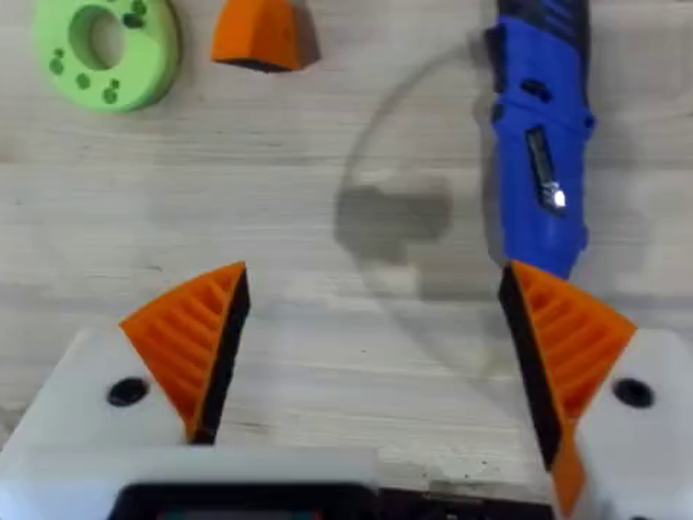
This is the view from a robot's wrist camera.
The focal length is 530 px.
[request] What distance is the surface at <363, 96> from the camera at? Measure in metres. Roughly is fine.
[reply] 0.33m.
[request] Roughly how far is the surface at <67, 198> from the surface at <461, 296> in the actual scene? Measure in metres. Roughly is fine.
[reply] 0.29m.
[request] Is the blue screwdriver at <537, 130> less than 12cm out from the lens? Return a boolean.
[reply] False
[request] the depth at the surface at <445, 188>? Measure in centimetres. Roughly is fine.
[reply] 33cm.
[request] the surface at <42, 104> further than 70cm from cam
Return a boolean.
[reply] False
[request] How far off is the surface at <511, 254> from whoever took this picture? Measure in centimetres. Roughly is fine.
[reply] 30cm.
